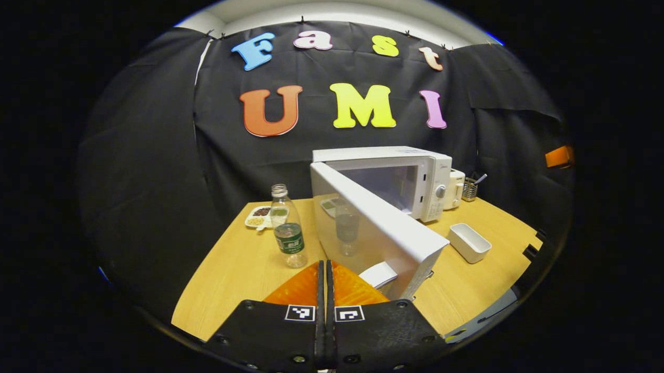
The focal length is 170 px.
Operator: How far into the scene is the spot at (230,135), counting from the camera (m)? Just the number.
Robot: 0.663
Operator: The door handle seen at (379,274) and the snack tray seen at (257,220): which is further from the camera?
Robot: snack tray
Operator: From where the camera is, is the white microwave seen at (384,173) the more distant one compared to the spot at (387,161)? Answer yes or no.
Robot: Yes.
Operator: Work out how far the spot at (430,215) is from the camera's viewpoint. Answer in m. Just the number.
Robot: 0.463
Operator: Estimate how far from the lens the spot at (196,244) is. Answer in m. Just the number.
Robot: 0.569
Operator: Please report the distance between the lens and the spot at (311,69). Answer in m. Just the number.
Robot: 0.669
